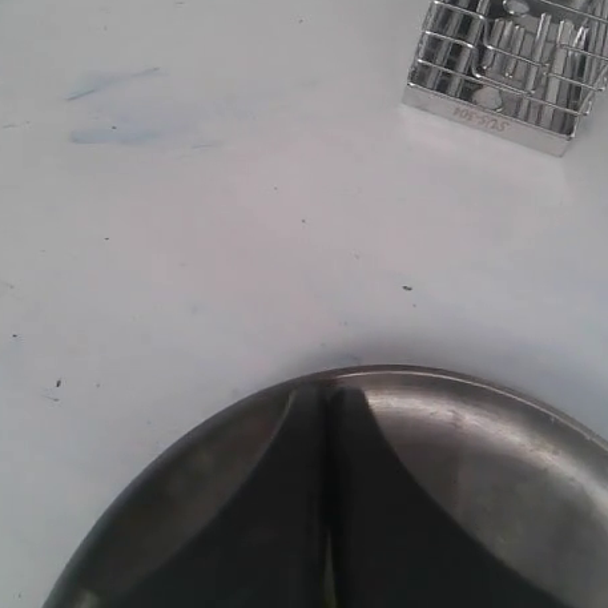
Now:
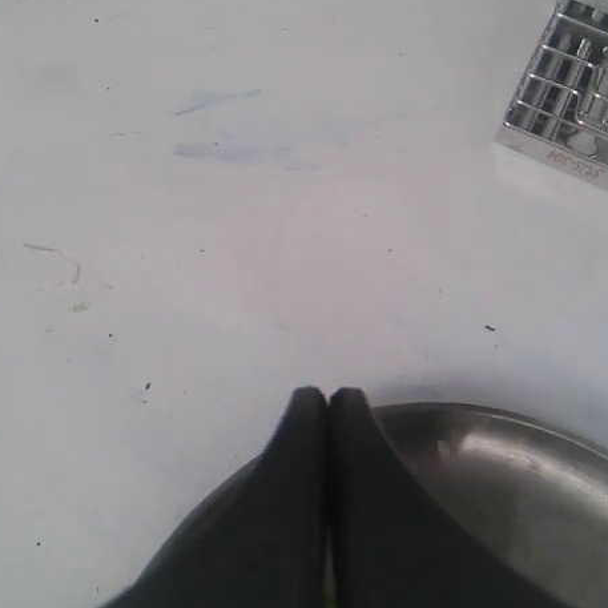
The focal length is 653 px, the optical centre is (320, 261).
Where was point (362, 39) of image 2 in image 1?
[261, 8]
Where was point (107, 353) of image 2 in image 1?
[11, 355]
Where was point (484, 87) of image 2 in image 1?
[388, 49]
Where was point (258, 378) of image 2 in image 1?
[176, 363]
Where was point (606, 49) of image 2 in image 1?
[505, 3]
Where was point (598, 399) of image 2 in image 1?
[515, 346]
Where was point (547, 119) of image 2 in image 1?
[451, 76]
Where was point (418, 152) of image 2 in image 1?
[326, 119]
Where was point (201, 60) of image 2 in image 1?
[92, 42]
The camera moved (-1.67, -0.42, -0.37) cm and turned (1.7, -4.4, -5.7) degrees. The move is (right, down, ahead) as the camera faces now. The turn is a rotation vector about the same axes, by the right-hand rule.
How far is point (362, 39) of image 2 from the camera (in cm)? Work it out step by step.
Match in image 1: (261, 8)
Lens distortion: small
Without the rotation = (261, 8) rotated by (-1.7, 4.4, 5.7) degrees = (336, 29)
Shift in x = 336 − 362 = -26 px
Pixels from centre = 336 − 320 = 16 px
Depth = (focal length × move right − pixels from centre × move ahead) ÷ shift = (653 × (-1.67) − 16 × (-0.37)) ÷ (-26) = (-1090.51 − (-5.92)) ÷ (-26) = -1084.59 ÷ (-26) = 41.7 cm
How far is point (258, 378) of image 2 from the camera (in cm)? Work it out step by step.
Match in image 1: (176, 363)
Lens distortion: small
Without the rotation = (176, 363) rotated by (-1.7, 4.4, 5.7) degrees = (217, 369)
Shift in x = 217 − 258 = -41 px
Pixels from centre = 217 − 320 = -103 px
Depth = (focal length × move right − pixels from centre × move ahead) ÷ shift = (653 × (-1.67) − (-103) × (-0.37)) ÷ (-41) = (-1090.51 − 38.11) ÷ (-41) = -1128.62 ÷ (-41) = 27.5 cm
